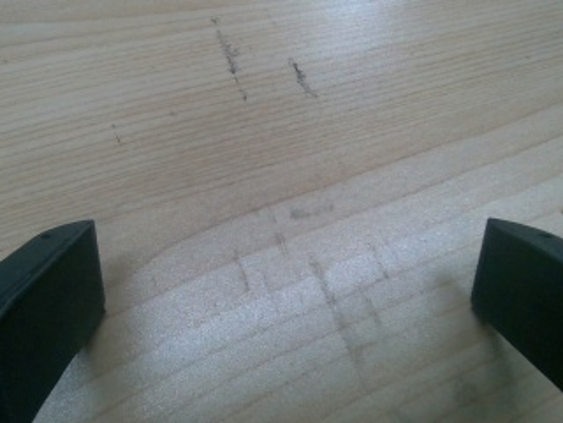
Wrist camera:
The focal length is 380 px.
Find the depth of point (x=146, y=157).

about 4.5in

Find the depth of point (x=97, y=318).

about 3.5in

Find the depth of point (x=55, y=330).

about 2.5in

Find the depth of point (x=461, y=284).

about 4.1in

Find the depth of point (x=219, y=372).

about 3.5in

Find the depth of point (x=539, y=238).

about 3.0in

